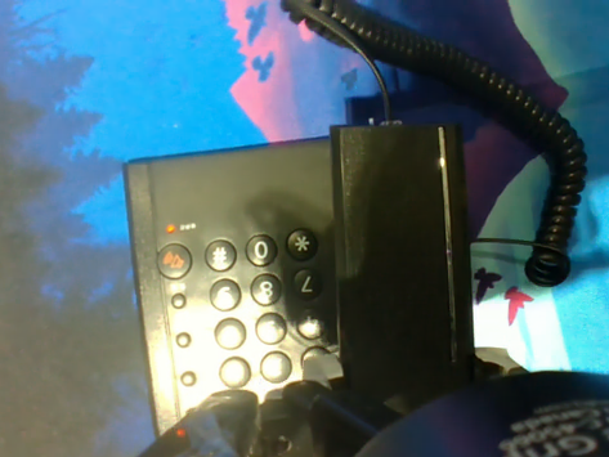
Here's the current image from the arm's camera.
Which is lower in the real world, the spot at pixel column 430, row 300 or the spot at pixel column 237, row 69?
The spot at pixel column 237, row 69
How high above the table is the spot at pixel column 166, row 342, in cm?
Roughly 3.7 cm
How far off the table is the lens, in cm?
Roughly 27.8 cm
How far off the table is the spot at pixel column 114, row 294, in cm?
Roughly 0.0 cm
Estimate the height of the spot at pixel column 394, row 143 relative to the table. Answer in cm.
Roughly 10.0 cm
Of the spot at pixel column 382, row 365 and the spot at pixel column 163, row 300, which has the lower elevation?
The spot at pixel column 163, row 300
